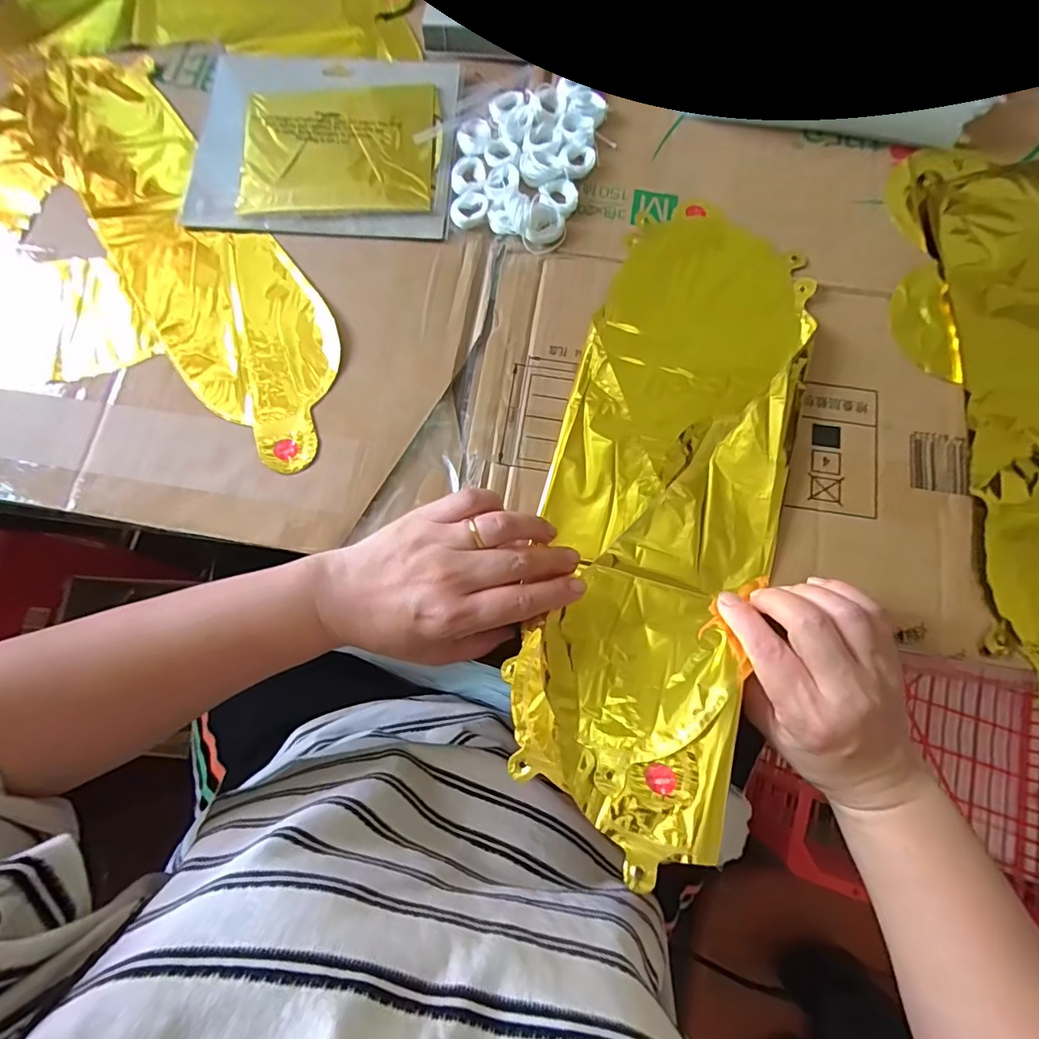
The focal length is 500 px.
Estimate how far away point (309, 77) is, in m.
0.38
